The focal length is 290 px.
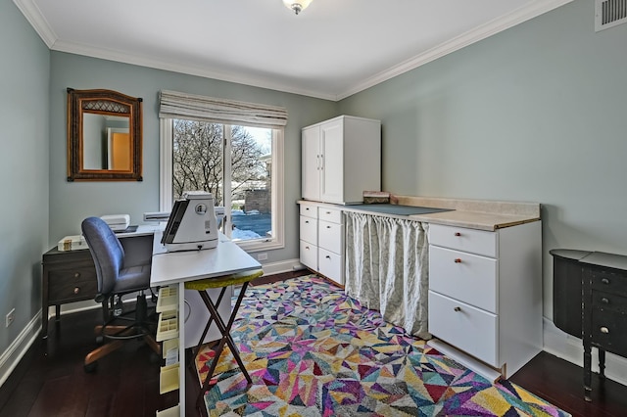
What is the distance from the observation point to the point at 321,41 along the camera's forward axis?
2756 millimetres

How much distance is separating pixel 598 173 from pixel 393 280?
1608 mm

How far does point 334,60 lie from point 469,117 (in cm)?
152

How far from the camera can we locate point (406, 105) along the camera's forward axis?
328cm

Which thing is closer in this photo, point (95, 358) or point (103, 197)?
point (95, 358)

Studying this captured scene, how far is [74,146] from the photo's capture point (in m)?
2.81

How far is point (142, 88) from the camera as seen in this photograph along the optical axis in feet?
10.2

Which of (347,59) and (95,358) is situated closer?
(95,358)

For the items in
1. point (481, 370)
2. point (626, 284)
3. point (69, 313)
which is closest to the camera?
point (626, 284)

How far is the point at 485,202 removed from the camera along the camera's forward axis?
8.18 feet

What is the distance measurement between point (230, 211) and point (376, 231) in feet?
6.23

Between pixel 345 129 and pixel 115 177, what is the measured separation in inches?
98.1

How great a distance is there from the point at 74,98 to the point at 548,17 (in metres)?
4.06

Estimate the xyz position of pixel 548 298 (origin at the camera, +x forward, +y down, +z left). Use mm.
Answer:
(2152, 662, -1732)

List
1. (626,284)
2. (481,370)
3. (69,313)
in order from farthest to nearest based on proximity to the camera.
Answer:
(69,313) > (481,370) > (626,284)

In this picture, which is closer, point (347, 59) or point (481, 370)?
point (481, 370)

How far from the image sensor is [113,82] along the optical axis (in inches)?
117

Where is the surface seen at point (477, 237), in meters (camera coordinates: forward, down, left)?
(1.90, 0.19, -1.07)

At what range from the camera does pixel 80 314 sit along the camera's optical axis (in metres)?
2.82

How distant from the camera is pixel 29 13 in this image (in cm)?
221

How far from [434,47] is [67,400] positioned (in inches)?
154

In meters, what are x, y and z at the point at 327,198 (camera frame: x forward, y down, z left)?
(3.61, -0.13, -0.18)

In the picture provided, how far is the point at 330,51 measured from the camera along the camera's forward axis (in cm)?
296
